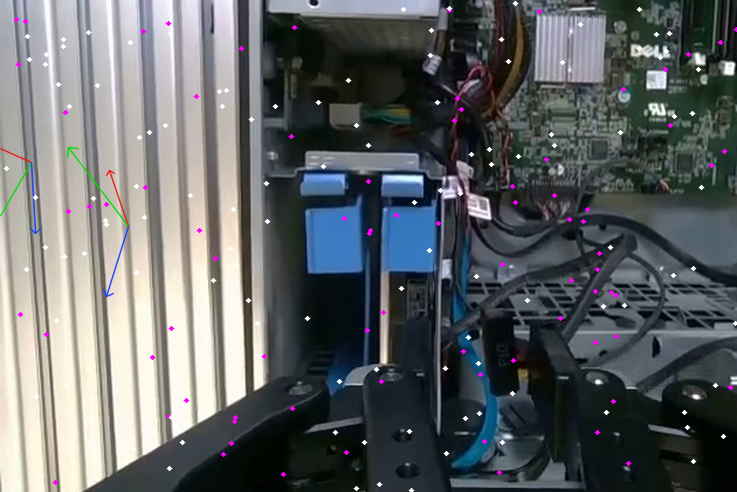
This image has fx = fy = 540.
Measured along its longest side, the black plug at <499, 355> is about 0.025 m.
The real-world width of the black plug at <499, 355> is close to 0.010 m.
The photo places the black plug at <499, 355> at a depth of 0.163 m.
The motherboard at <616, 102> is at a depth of 0.346 m.
